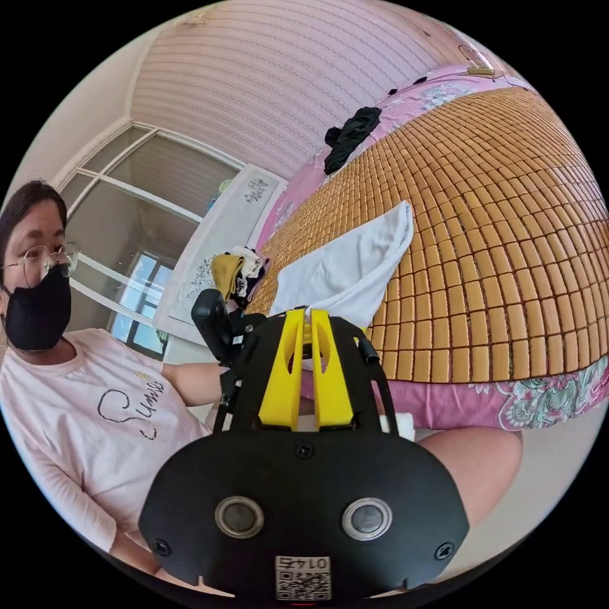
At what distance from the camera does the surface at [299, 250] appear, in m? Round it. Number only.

0.65

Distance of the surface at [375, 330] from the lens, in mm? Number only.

269

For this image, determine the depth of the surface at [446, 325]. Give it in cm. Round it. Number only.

18

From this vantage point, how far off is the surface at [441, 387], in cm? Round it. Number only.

16

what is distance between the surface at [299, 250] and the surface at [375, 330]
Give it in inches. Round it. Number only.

19

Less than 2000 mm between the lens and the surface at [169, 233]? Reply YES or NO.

YES.

